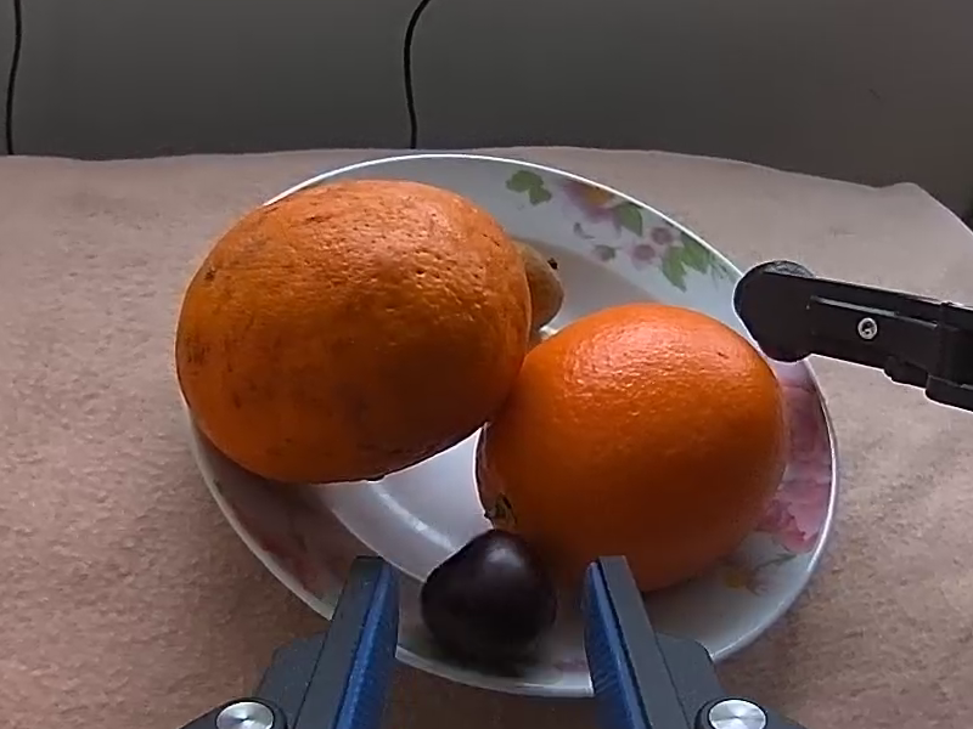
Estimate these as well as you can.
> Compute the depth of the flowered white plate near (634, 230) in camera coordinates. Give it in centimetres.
I'd estimate 24.7 centimetres.
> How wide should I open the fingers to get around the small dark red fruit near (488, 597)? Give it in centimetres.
2.6 centimetres, roughly.
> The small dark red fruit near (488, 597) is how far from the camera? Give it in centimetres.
The small dark red fruit near (488, 597) sits about 13.4 centimetres away.
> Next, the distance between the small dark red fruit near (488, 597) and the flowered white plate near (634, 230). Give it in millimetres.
Estimated: 154 millimetres.
